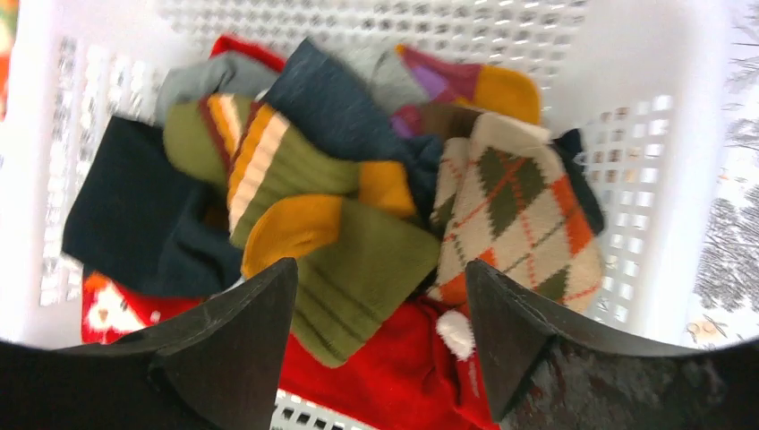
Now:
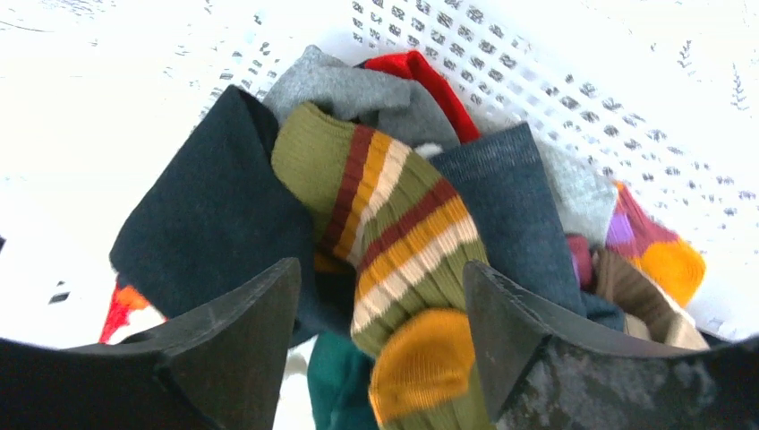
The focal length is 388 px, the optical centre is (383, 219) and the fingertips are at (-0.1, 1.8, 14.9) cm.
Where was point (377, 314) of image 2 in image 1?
[241, 217]
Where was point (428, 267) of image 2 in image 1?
[263, 166]
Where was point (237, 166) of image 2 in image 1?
[137, 166]
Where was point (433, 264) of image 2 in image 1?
[269, 163]
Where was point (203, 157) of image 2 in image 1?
[108, 168]
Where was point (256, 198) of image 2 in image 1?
[162, 186]
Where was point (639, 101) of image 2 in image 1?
out of view
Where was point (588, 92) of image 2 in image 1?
out of view
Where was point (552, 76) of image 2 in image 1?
out of view
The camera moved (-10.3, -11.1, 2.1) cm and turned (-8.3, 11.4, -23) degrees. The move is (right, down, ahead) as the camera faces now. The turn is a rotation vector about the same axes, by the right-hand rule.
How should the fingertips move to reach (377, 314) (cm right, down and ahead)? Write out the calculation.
Same point in image 1: (241, 217)
Lens distortion: small
With the camera's turn undone = (241, 217) rotated by (8.3, -11.4, 23) degrees = (169, 79)
Parallax in y = 79 - 314 = -235 px
Pixels from centre = 79 - 219 = -140 px
Depth = (focal length · move down - pixels from centre · move ahead) / parallax = (388 · (-11.1) - (-140) · 2.1) / (-235) = (-4306.8 - (-294)) / (-235) = -4012.8 / (-235) = 17.1 cm
Right of the camera = (x - centre x) · depth / focal length = (377 - 383) · 17.1 / 388 = -0.3 cm
Down from the camera = (y - centre y) · depth / focal length = (314 - 219) · 17.1 / 388 = 4.2 cm
Offset = (right, down, depth) - fingertips = (-0.3, 4.2, 17.1) - (-0.1, 1.8, 14.9) = (-0.2, 2.4, 2.2) cm
Between the fingers? no
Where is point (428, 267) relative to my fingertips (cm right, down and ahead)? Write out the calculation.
Same point in image 1: (263, 166)
Lens distortion: small
With the camera's turn undone = (263, 166) rotated by (8.3, -11.4, 23) degrees = (214, 36)
Parallax in y = 36 - 267 = -231 px
Pixels from centre = 36 - 219 = -183 px
Depth = (focal length · move down - pixels from centre · move ahead) / parallax = (388 · (-11.1) - (-183) · 2.1) / (-231) = (-4306.8 - (-384.3)) / (-231) = -3922.5 / (-231) = 17.0 cm
Right of the camera = (x - centre x) · depth / focal length = (428 - 383) · 17.0 / 388 = 2.0 cm
Down from the camera = (y - centre y) · depth / focal length = (267 - 219) · 17.0 / 388 = 2.1 cm
Offset = (right, down, depth) - fingertips = (2.0, 2.1, 17.0) - (-0.1, 1.8, 14.9) = (2.1, 0.3, 2.1) cm
Between the fingers? maybe
